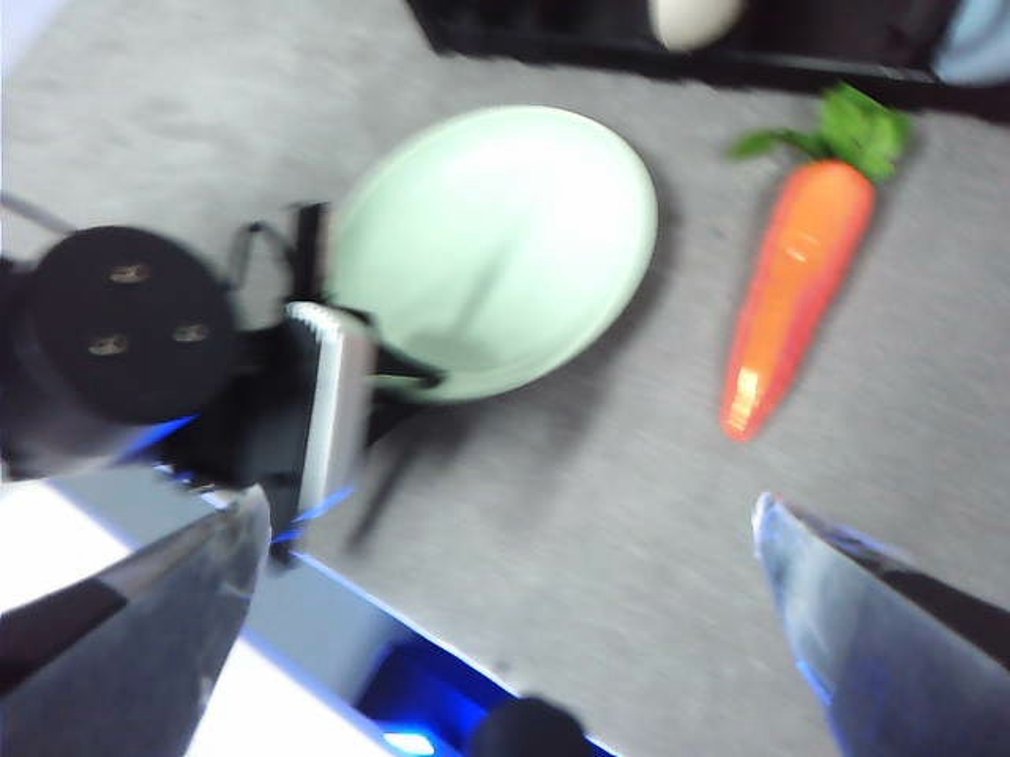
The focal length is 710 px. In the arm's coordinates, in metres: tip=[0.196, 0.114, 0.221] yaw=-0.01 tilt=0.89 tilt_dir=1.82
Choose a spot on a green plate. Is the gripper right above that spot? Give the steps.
Green plate: at (496, 243)
Where the gripper would land: (655, 648)
Error right in the image ≈ -0.077 m
Error up in the image ≈ 0.233 m
Image right, in the arm's axes = (cos(yaw), sin(yaw)) = (cos(-0.01), sin(-0.01)) = (1.000, -0.010)
Image up, in the arm's axes = (-sin(yaw), cos(yaw)) = (0.010, 1.000)
Move = error right × image right + error up × image up = -0.077 × (1.000, -0.010) + 0.233 × (0.010, 1.000) = (-0.075, 0.234) m
Target = tip + move = (0.196, 0.114) + (-0.075, 0.234) = (0.121, 0.348) m
Length of the move = √((-0.075)² + 0.234²) = 0.246 m
Lined up (within 0.02 m)? 0.246 ≥ 0.02, so no
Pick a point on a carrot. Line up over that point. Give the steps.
Carrot: at (822, 216)
Where the gripper would land: (655, 648)
Error right in the image ≈ 0.098 m
Error up in the image ≈ 0.183 m
Image right, in the arm's axes = (cos(yaw), sin(yaw)) = (cos(-0.01), sin(-0.01)) = (1.000, -0.010)
Image up, in the arm's axes = (-sin(yaw), cos(yaw)) = (0.010, 1.000)
Move = error right × image right + error up × image up = 0.098 × (1.000, -0.010) + 0.183 × (0.010, 1.000) = (0.100, 0.182) m
Target = tip + move = (0.196, 0.114) + (0.100, 0.182) = (0.296, 0.296) m
Length of the move = √(0.100² + 0.182²) = 0.208 m
Lined up already (within 0.02 m)? 0.208 ≥ 0.02, so no
